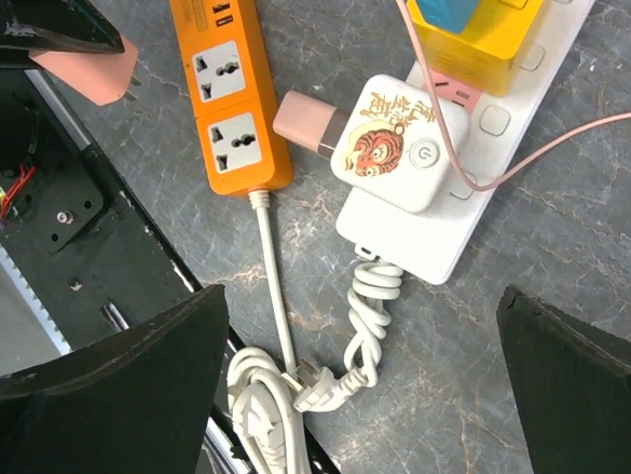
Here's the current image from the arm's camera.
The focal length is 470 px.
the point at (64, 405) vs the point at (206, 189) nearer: The point at (64, 405)
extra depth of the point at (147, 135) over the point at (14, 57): 12.0 cm
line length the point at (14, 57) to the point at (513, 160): 28.4 cm
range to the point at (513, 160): 28.7 cm
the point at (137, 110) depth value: 37.7 cm
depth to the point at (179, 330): 11.2 cm
